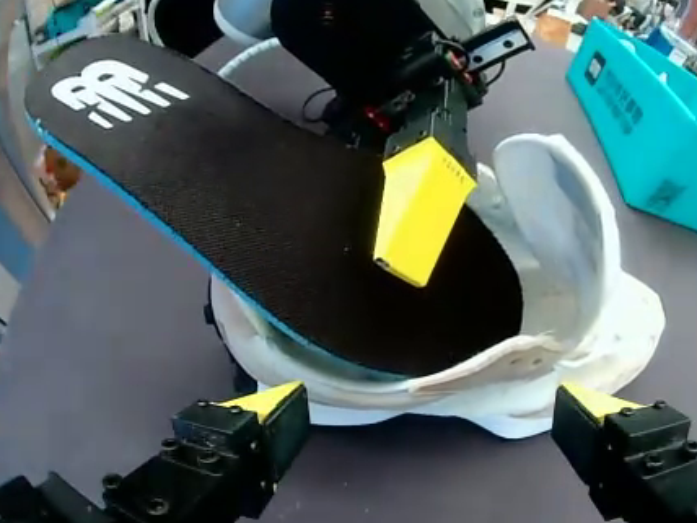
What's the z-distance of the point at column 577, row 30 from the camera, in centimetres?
Depth: 309.6 centimetres.
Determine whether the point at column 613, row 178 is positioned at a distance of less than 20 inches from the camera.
Yes.
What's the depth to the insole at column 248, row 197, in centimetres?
That's 8.5 centimetres.
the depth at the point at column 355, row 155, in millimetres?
Roughly 110 millimetres.
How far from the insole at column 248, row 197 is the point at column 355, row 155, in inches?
1.6 inches or so.
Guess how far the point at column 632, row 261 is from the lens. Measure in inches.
Looks like 10.0 inches.
